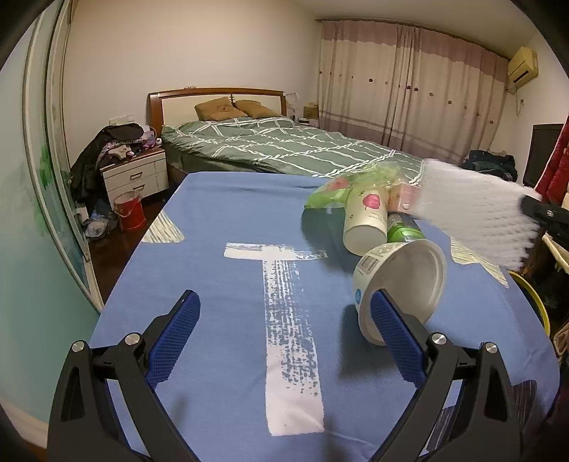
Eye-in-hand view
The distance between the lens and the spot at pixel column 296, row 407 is 116 mm.
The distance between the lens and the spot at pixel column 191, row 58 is 1561 mm.
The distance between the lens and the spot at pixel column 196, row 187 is 353 mm.
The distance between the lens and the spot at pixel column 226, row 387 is 124 mm.
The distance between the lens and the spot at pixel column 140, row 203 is 1417 mm.
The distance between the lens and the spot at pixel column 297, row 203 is 349 mm.
